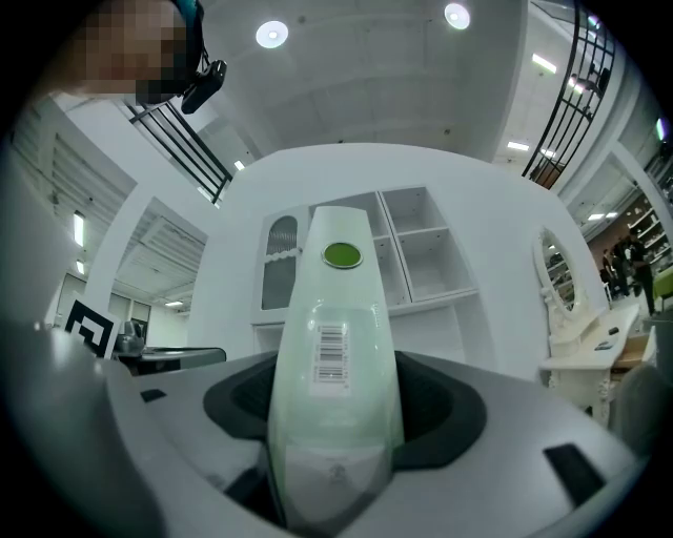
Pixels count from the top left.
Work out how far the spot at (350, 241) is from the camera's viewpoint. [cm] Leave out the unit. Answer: 13.3
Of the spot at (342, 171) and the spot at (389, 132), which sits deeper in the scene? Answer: spot at (389, 132)
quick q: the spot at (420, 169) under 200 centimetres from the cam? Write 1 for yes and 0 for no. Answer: 1
